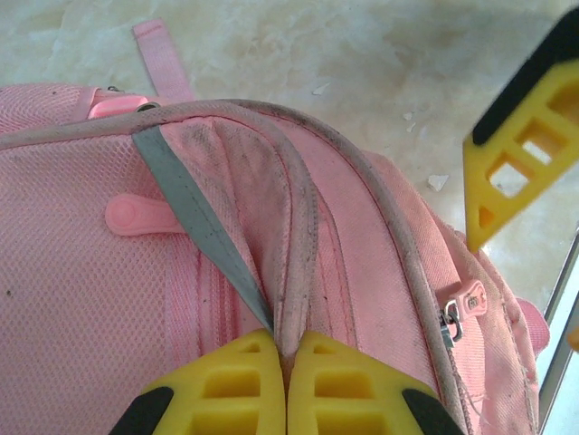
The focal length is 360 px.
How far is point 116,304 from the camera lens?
0.120 metres

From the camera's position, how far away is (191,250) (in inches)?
4.62

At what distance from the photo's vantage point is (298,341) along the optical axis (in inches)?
3.24

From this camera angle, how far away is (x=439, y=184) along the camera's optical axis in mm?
260

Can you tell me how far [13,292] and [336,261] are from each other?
109 mm

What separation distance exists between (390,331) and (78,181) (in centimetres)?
11.5

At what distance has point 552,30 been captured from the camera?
0.087 metres

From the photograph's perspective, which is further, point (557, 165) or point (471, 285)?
point (471, 285)

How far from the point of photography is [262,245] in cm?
10.5

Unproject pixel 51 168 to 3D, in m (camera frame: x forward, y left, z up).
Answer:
(0.125, 0.082, 0.019)

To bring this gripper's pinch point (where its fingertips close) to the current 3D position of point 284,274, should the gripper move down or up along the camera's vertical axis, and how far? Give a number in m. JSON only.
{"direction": "up", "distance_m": 0.021}

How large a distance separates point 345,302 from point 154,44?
0.287m

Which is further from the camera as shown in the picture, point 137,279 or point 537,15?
point 537,15

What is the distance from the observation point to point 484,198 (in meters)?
0.108

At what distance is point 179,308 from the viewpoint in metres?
0.116

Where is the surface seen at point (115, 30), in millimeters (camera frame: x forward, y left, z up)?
(303, 145, 163)

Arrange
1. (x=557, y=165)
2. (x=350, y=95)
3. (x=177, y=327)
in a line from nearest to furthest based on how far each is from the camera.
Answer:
(x=557, y=165), (x=177, y=327), (x=350, y=95)

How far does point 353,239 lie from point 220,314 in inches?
1.94

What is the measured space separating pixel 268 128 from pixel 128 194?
0.173 ft

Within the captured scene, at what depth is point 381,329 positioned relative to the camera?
0.350ft

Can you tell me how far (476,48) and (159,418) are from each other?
1.137 feet

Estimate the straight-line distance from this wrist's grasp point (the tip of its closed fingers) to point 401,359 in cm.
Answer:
3.6

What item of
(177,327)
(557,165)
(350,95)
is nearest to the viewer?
(557,165)

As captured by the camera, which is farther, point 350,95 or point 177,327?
point 350,95

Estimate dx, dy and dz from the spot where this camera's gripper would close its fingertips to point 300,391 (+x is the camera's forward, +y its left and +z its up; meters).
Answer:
(-0.030, -0.002, 0.004)

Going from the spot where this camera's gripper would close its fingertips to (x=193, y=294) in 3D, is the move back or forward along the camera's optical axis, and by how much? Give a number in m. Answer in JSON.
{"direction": "forward", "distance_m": 0.022}

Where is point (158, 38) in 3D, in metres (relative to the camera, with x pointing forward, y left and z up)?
(0.300, 0.106, 0.154)
